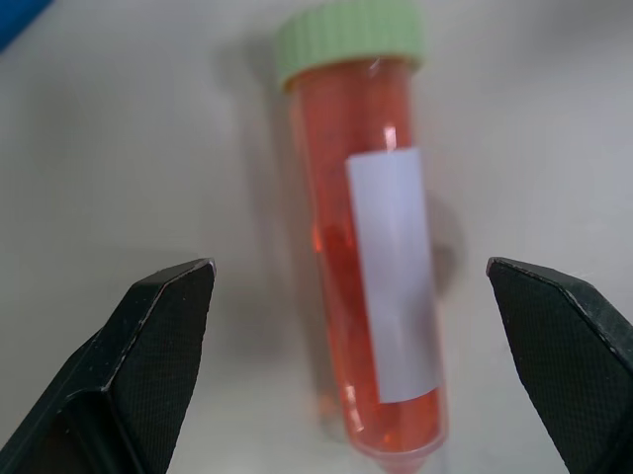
Compute the depth of point <179, 350> in camera coordinates. Answer in cm.

7.6 cm

How far would I have to move to get from point <397, 286> to point <230, 167> in a straight line? Answer in cm.

6.0 cm

Guess how far point <397, 286> is from the lens. Answer in cm.

9.9 cm

Of point <230, 167> and point <570, 437>, which one is farther from the camera?

Point <230, 167>

What's the distance to point <408, 349> from the camera position? Answer in cm.

10.1 cm

what is distance of point <562, 303> to the camera
Answer in cm.

7.2 cm

Could you estimate how far point <600, 376> is from the camera? Answer in cm.

6.2 cm

